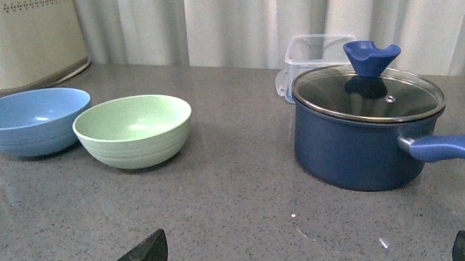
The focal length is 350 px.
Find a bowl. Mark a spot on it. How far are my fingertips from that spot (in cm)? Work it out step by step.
Where the fingertips would meet: at (302, 239), depth ≈ 10.0 cm
Bowl: at (131, 131), depth ≈ 46.1 cm
Ahead = object depth − fingertip depth = 46.1 − 10.0 = 36.1 cm
Right of the fingertips ≈ -19.8 cm
Down from the fingertips ≈ -6.3 cm
Distance = √(ahead² + right² + down²) = √(36.1² + (-19.8)² + (-6.3)²) = 41.7 cm
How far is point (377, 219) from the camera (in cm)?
33.8
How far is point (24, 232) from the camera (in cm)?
32.2
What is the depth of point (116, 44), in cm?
78.9
